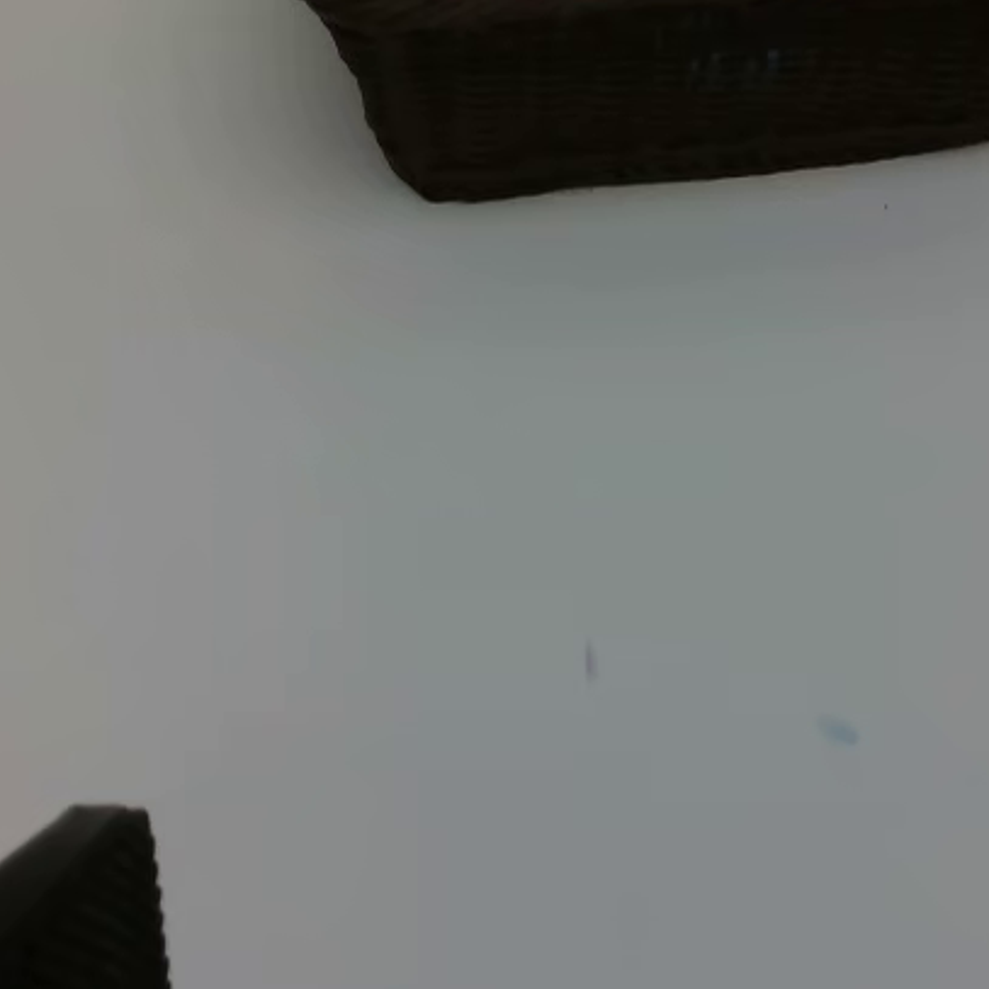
[request] Tell me how much farther the gripper must advance to line up with the dark basket at (720, 66). Answer in m. Format: JSON
[reply] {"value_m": 0.374}
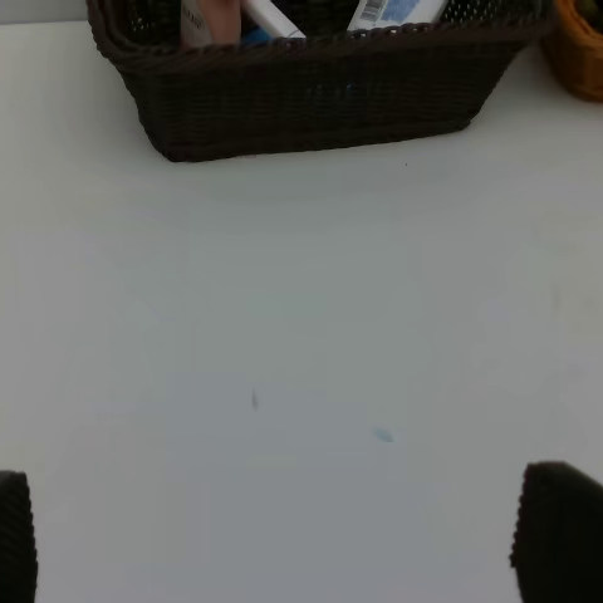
[request] Tell me how much farther the gripper must advance to line up with the dark basket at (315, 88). Answer in m. Format: JSON
[reply] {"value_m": 0.378}
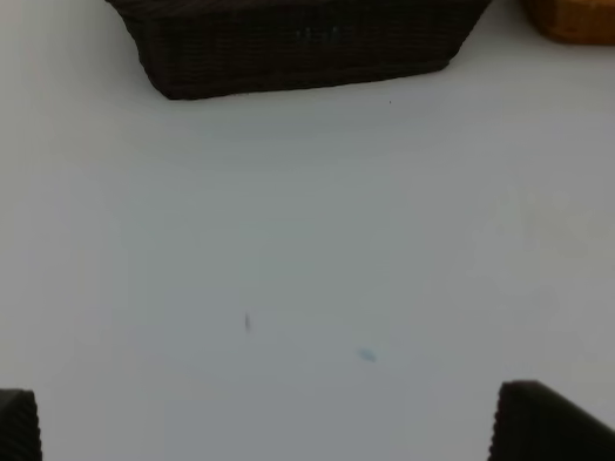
[request] Tell me how much farther the gripper must advance to line up with the dark basket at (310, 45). Answer in m. Format: JSON
[reply] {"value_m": 0.384}
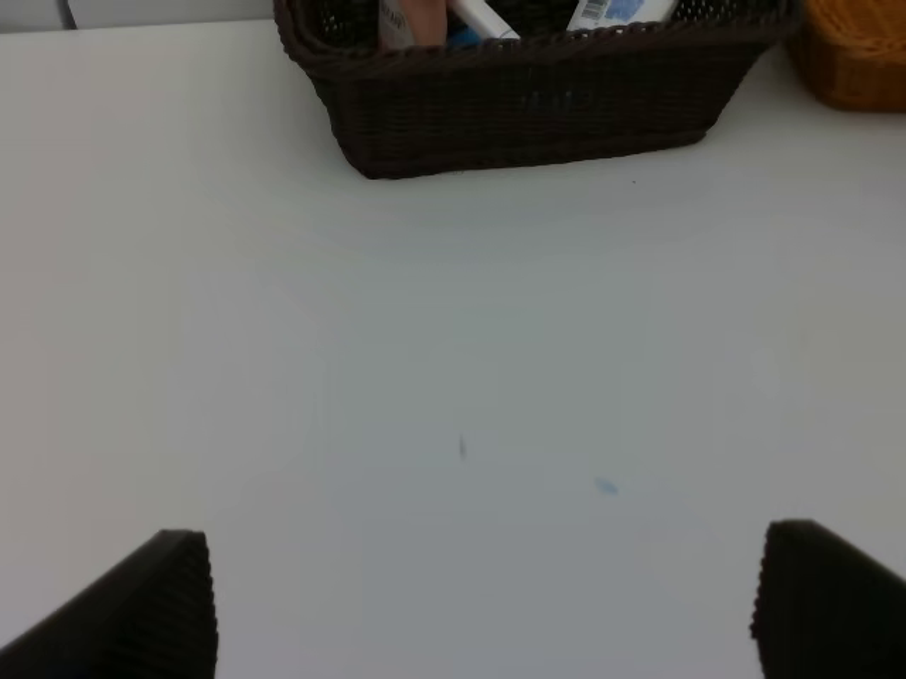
[request] Tell me how much farther the gripper must advance to line up with the dark basket at (538, 106). Answer in m. Format: JSON
[reply] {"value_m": 0.379}
